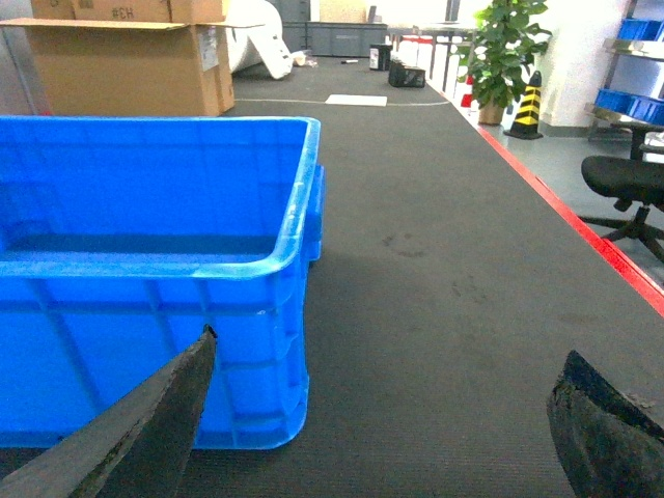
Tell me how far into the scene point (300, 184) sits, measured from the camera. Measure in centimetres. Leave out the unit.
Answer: 32.8
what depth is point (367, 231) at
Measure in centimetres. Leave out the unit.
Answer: 62.9
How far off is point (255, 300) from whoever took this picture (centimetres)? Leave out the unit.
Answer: 24.2
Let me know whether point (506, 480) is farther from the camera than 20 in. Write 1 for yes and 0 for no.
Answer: 0
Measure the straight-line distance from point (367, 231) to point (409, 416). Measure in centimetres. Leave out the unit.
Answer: 33.2
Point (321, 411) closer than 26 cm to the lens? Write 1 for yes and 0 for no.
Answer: 0
